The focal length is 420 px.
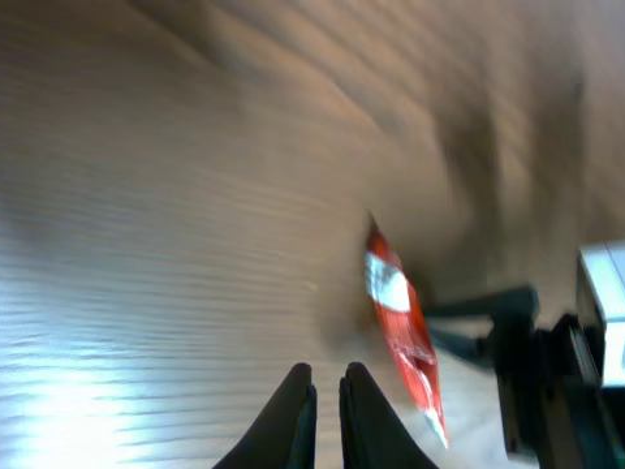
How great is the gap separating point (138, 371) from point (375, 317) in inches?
5.07

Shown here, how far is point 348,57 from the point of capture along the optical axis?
19.4 centimetres

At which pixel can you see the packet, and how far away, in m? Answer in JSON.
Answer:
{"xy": [401, 327], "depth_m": 0.226}

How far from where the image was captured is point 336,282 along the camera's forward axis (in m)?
0.222

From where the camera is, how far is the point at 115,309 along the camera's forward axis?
165 mm

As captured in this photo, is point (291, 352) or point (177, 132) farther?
point (291, 352)

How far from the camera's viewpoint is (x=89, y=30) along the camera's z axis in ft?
0.457

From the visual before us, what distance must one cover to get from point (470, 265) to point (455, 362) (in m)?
0.074

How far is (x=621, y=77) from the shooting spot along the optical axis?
1.103ft

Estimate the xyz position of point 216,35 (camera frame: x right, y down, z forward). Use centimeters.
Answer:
(-3.6, -7.5, 16.1)

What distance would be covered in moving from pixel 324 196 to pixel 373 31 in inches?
3.16

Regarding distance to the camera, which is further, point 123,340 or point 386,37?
point 386,37

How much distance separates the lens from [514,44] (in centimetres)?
25.5

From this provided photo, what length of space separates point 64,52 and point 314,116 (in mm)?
98

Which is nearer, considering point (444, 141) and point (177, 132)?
point (177, 132)

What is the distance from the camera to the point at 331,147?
7.90 inches

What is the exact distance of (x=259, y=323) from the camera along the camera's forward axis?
202 mm

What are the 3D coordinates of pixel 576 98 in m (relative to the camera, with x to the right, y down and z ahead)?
(0.196, -0.101, 0.306)
